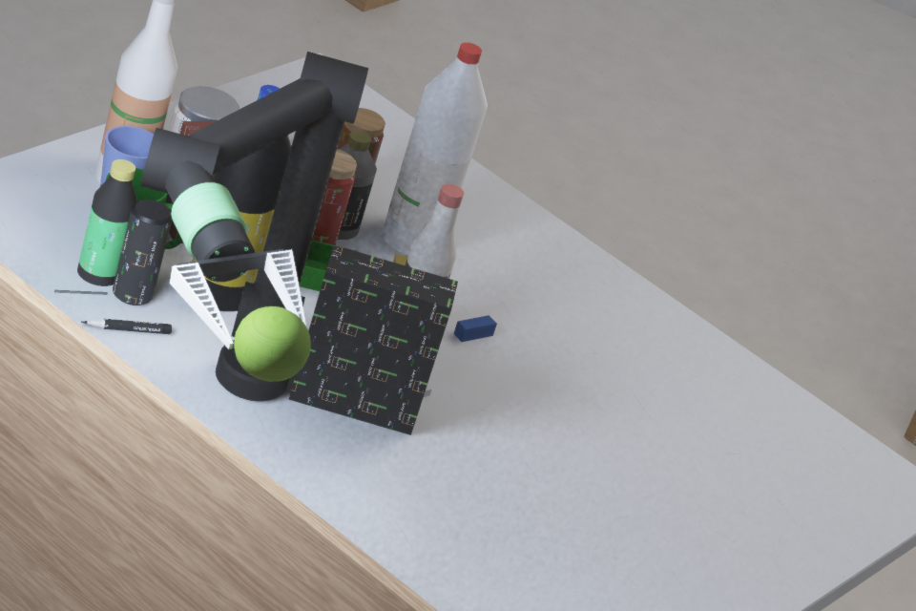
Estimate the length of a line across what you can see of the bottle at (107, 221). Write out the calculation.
Physical size ≈ 5.0 cm
Edges: (89, 216), (126, 227)
Size in pixels = √((126 − 89)² + (227 − 216)²) = 39 px
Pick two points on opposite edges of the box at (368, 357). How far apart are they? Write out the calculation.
Physical size ≈ 21.0 cm
Edges: (351, 418), (396, 264)
Size in pixels = √((396 − 351)² + (418 − 264)²) = 160 px
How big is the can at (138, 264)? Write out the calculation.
Physical size ≈ 14.0 cm
Edges: (129, 303), (155, 200)
Size in pixels = √((155 − 129)² + (303 − 200)²) = 106 px
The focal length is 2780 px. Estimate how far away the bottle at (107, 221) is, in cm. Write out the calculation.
Depth = focal length × physical size / size in pixels = 2780 × 5.0 / 39 = 356.4 cm
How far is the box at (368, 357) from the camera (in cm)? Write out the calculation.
Depth = focal length × physical size / size in pixels = 2780 × 21.0 / 160 = 364.9 cm
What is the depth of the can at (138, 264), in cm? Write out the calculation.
Depth = focal length × physical size / size in pixels = 2780 × 14.0 / 106 = 367.2 cm
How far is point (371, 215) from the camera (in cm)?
387.0
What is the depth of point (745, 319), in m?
5.24
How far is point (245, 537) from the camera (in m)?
3.04
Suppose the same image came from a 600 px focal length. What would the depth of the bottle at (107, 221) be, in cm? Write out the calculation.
Depth = focal length × physical size / size in pixels = 600 × 5.0 / 39 = 76.9 cm
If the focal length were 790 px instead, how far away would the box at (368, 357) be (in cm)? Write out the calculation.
Depth = focal length × physical size / size in pixels = 790 × 21.0 / 160 = 103.7 cm
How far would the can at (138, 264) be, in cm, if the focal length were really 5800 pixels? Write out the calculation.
Depth = focal length × physical size / size in pixels = 5800 × 14.0 / 106 = 766.0 cm
